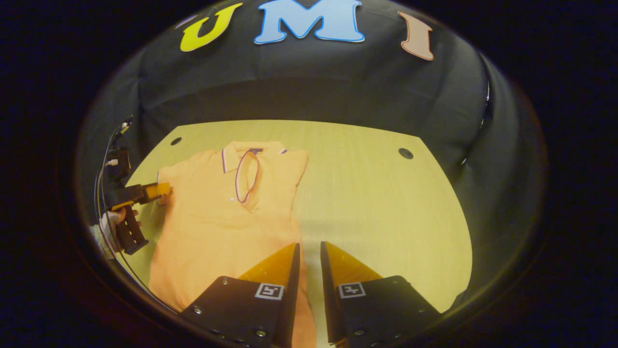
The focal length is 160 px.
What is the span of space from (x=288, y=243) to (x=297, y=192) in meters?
0.118

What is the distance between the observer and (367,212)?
274 mm

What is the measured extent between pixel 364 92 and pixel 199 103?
636 mm

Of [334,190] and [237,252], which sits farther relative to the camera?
[334,190]

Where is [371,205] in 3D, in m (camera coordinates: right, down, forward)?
(0.124, 0.061, 0.287)

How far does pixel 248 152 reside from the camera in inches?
13.62

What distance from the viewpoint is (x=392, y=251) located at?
0.214 metres

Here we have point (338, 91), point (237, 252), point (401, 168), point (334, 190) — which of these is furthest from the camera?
point (338, 91)

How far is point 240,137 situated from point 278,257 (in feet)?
1.493

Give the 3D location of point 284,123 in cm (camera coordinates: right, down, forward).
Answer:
(-8.9, -21.9, 51.1)

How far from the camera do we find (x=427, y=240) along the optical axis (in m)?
0.219

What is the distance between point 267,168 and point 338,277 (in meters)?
0.302

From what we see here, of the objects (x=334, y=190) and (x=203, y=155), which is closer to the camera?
(x=334, y=190)

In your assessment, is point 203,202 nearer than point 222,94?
Yes

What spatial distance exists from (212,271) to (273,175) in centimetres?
25.7

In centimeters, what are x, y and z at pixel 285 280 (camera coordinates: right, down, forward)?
(-1.6, 7.5, 7.9)

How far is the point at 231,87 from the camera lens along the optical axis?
15.92 inches

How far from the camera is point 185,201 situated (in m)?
0.266

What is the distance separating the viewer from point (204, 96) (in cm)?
42.4

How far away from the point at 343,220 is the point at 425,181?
270 mm

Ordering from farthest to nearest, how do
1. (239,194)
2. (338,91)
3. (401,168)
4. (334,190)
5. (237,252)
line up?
1. (338,91)
2. (401,168)
3. (334,190)
4. (239,194)
5. (237,252)

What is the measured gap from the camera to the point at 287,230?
0.242m

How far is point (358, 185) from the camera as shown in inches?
12.73
